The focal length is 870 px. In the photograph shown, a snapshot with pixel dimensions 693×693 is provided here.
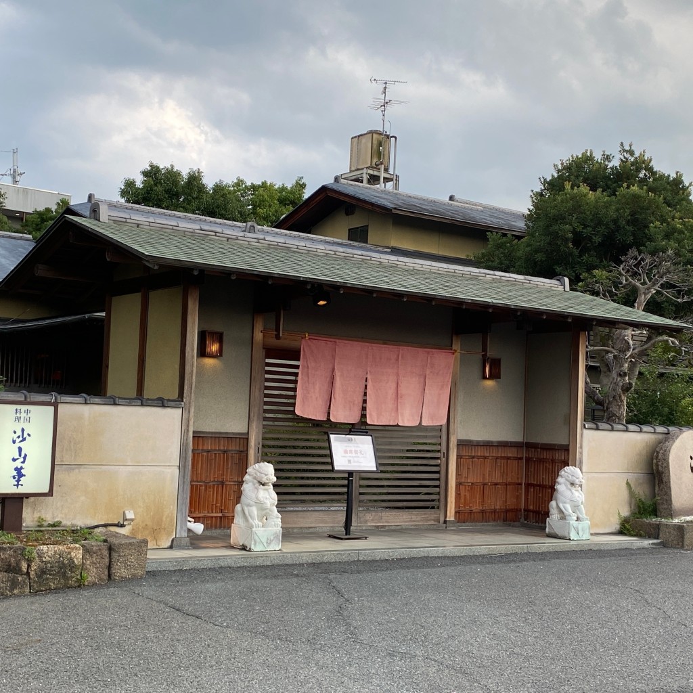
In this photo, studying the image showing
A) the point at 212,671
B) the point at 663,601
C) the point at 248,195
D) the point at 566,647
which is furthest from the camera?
the point at 248,195

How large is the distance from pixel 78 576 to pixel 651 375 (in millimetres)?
15014

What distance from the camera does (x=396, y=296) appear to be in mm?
9844

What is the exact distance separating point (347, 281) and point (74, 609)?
14.7ft

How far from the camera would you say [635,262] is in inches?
691

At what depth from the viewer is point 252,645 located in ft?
18.4

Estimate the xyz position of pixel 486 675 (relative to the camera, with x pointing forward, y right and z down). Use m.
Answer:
(5.28, 0.84, 1.99)

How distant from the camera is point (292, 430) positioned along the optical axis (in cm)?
1102

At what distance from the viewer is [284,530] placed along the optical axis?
1087cm

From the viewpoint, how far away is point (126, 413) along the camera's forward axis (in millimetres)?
8711

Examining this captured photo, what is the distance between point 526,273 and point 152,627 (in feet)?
47.6

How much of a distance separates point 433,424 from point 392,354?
1.16 metres

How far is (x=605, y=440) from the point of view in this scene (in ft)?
40.1

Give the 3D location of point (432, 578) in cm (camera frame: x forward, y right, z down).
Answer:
(833, 82, 221)

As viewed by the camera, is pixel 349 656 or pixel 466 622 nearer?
pixel 349 656

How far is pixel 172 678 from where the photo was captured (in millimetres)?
4875

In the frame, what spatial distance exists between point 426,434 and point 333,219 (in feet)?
48.1

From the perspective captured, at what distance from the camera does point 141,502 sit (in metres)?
8.79

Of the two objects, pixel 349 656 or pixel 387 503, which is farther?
pixel 387 503

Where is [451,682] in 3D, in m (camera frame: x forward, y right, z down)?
(5.10, 0.61, 1.96)

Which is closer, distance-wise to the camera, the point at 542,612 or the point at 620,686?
the point at 620,686

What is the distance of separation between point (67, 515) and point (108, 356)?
344 cm

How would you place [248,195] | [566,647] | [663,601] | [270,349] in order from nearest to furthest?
[566,647] → [663,601] → [270,349] → [248,195]
